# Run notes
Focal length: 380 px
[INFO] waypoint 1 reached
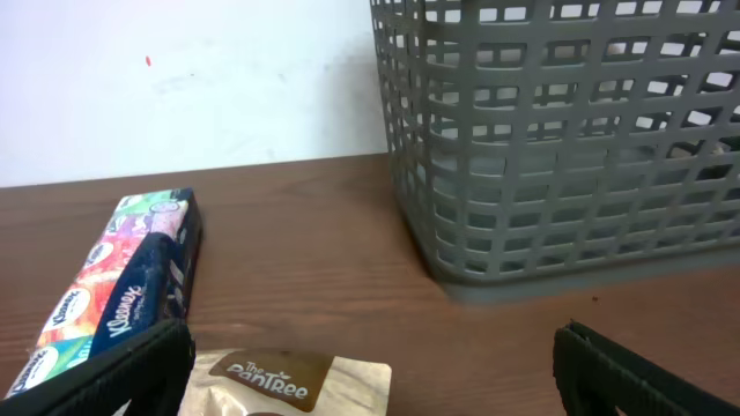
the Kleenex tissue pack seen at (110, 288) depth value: 28 centimetres.
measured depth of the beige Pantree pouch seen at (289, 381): 24 centimetres.
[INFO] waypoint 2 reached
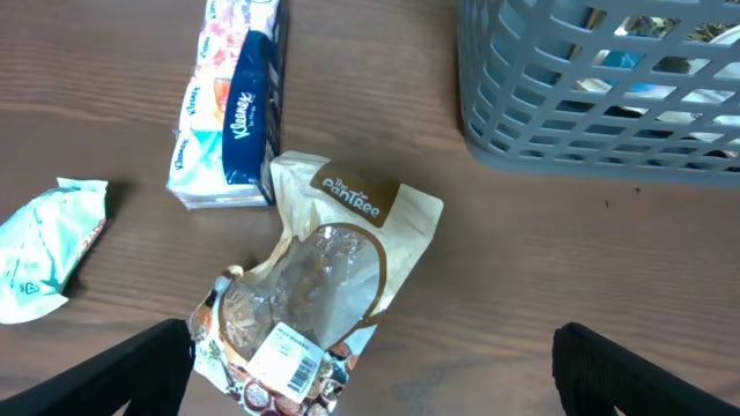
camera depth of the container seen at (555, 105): 26 centimetres.
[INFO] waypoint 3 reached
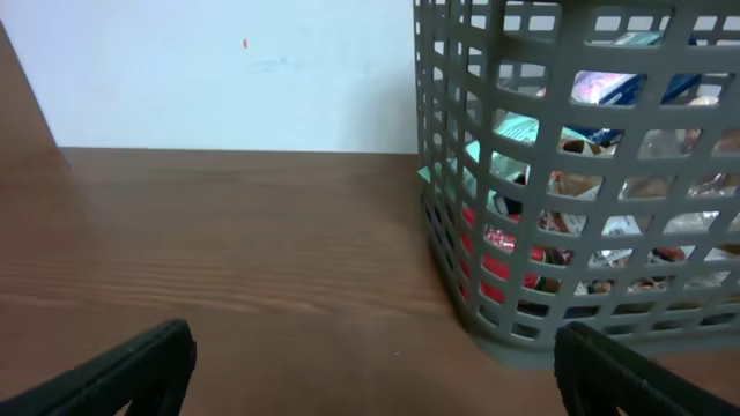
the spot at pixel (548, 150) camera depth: 17 centimetres.
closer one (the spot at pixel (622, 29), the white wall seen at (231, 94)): The spot at pixel (622, 29).
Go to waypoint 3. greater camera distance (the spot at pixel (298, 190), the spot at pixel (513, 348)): The spot at pixel (298, 190).
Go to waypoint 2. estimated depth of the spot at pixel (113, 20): 43 centimetres.
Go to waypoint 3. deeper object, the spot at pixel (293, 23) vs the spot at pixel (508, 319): The spot at pixel (293, 23).
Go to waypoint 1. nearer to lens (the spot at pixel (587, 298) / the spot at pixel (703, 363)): The spot at pixel (703, 363).
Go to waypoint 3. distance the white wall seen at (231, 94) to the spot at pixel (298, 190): 21 centimetres.
